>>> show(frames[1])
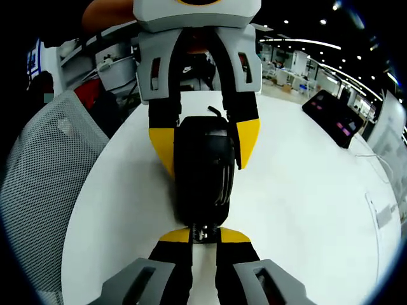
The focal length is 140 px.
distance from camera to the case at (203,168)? 0.090 m
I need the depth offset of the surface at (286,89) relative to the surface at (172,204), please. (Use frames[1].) 2.768 m
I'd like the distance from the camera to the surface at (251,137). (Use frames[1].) 0.107 m
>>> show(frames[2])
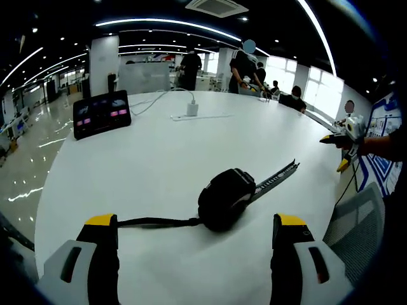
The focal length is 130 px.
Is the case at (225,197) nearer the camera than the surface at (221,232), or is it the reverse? the case at (225,197)
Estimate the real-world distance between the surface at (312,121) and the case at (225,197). 1.746 m
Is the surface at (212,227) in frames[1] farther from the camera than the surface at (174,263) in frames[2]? no
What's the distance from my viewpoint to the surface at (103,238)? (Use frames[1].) 0.106 m
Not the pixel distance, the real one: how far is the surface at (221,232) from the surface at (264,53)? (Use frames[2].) 6.877 m
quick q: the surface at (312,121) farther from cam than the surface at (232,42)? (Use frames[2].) no
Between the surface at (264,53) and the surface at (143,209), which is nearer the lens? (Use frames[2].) the surface at (143,209)
